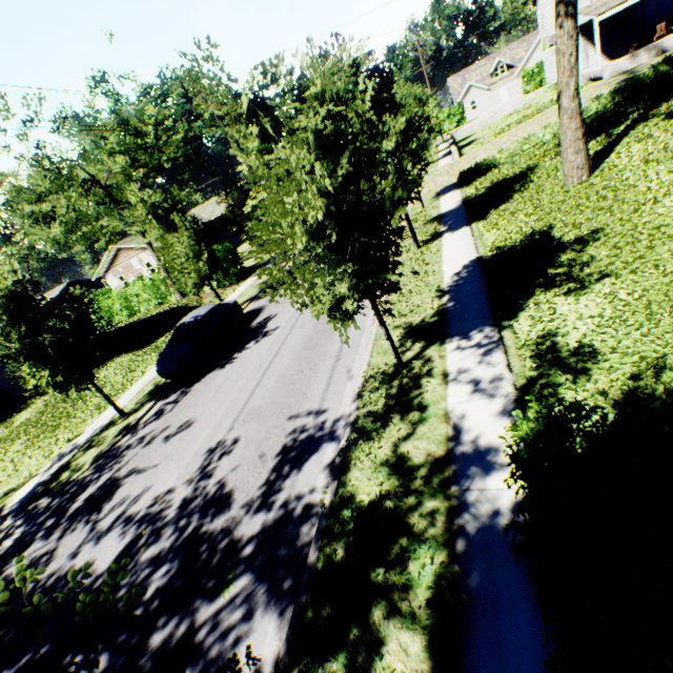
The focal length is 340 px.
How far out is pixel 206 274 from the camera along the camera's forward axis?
55.9ft

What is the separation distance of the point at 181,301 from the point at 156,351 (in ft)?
30.0

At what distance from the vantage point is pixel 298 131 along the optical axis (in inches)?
203

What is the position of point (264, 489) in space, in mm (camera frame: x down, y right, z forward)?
(3012, -1418, 6625)

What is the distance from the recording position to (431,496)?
4895 millimetres

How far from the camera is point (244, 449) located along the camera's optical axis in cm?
798

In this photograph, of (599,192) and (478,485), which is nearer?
(478,485)

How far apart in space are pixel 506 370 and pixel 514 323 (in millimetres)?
1656

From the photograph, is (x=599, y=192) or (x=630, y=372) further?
(x=599, y=192)

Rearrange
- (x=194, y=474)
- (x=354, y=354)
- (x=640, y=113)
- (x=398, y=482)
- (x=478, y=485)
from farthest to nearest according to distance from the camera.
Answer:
(x=640, y=113) → (x=354, y=354) → (x=194, y=474) → (x=398, y=482) → (x=478, y=485)

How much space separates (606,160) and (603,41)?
1076 inches

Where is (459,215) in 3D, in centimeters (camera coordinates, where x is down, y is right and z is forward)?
(-568, 573, 1573)

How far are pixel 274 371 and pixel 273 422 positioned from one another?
2.54 meters

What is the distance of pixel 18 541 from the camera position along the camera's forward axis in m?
8.87

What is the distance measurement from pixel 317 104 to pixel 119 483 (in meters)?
10.2

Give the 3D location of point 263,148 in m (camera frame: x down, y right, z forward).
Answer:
(-3.15, -1.23, 5.64)

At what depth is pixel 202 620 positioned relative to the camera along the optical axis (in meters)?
4.95

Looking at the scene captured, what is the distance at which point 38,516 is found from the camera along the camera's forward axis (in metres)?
9.48

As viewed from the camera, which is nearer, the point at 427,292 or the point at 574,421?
the point at 574,421

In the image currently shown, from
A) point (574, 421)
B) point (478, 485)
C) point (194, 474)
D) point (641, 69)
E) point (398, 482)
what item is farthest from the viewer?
point (641, 69)

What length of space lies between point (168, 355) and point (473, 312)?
11578 millimetres

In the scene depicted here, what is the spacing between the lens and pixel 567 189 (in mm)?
11766

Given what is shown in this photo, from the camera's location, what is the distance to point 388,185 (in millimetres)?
5051
